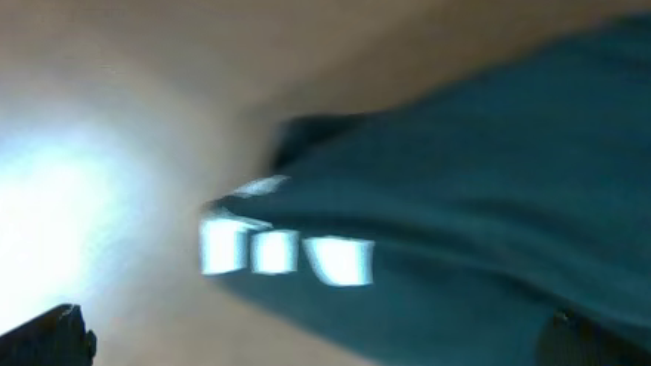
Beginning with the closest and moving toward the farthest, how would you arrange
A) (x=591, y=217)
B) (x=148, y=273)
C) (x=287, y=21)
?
(x=591, y=217)
(x=287, y=21)
(x=148, y=273)

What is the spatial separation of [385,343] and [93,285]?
0.699 feet

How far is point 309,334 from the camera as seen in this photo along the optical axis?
0.304m

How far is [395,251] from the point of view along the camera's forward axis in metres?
0.249

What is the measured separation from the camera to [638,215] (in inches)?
8.29

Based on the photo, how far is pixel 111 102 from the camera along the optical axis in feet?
1.073

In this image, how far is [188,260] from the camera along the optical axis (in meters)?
0.322

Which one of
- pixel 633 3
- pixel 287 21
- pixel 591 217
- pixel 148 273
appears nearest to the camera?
pixel 591 217

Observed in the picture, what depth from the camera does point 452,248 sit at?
0.236m

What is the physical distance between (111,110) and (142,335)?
15.8cm

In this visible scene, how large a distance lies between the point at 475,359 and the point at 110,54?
11.68 inches

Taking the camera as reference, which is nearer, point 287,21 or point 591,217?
point 591,217

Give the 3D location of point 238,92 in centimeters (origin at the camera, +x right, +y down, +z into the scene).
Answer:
(-5.6, -5.8, 30.3)

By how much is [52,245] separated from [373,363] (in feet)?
0.801

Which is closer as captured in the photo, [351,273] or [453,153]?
[453,153]

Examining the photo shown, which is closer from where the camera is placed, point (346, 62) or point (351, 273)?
point (351, 273)

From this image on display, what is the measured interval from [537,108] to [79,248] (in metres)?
0.312

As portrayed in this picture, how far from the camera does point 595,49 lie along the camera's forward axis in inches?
8.72

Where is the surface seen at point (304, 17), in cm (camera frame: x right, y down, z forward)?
(-1.3, -10.2, 28.9)

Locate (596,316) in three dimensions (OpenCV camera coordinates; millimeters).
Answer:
(124, 61, 225)

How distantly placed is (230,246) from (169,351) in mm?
90

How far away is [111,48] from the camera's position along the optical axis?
324mm

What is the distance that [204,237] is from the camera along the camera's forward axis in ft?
1.042
